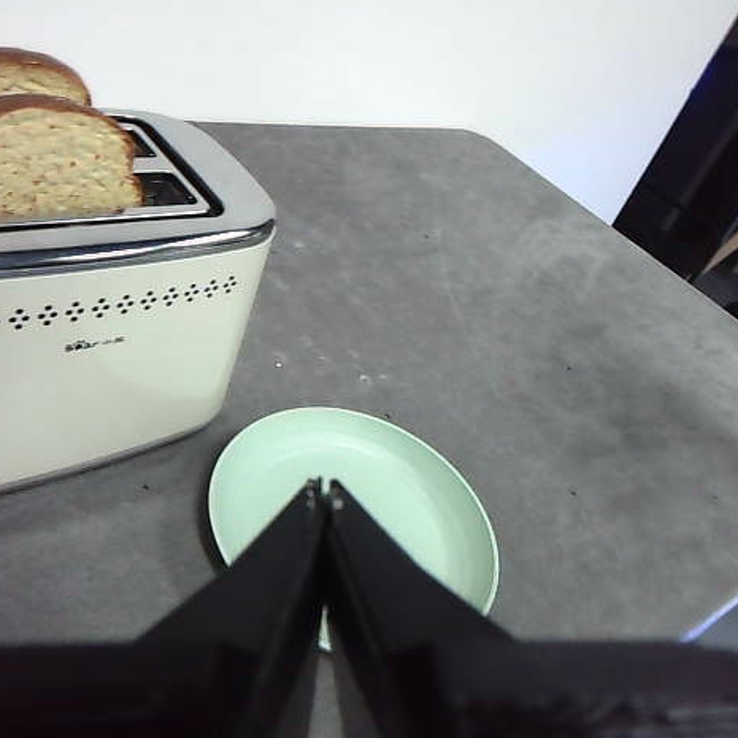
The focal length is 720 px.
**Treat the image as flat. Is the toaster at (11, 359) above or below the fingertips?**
above

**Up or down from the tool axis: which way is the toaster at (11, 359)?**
down

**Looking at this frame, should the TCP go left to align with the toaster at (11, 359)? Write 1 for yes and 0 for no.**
1

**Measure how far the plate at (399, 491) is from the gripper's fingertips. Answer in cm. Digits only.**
40.7

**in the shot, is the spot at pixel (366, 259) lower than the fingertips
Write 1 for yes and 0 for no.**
0

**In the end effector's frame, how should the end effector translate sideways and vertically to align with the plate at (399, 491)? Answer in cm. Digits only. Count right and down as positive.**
(5.6, 20.5)

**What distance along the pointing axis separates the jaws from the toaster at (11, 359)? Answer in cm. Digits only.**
22.3

